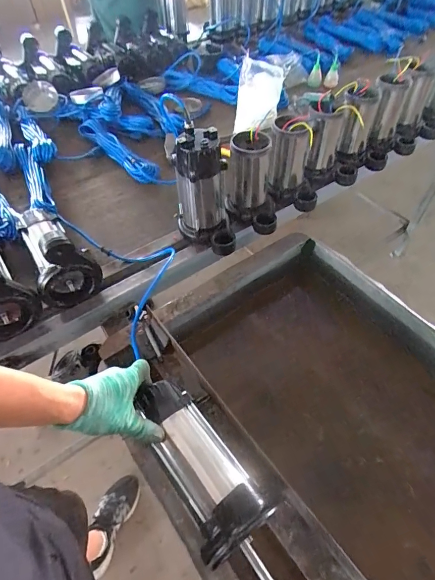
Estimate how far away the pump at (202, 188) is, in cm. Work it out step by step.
Edges: (207, 127), (217, 255)
Actual span ≈ 27.5 cm
Span in pixels = sqrt((217 - 207)^2 + (255 - 127)^2) = 128 px
Focal length ≈ 350 px
Distance from the camera = focal length * actual span / span in pixels = 350 * 27.5 / 128 = 75.2 cm
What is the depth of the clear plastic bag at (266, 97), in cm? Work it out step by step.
Edges: (297, 55), (233, 134)
Actual span ≈ 30.7 cm
Span in pixels = sqrt((297 - 233)^2 + (134 - 55)^2) = 102 px
Distance from the camera = focal length * actual span / span in pixels = 350 * 30.7 / 102 = 105.3 cm
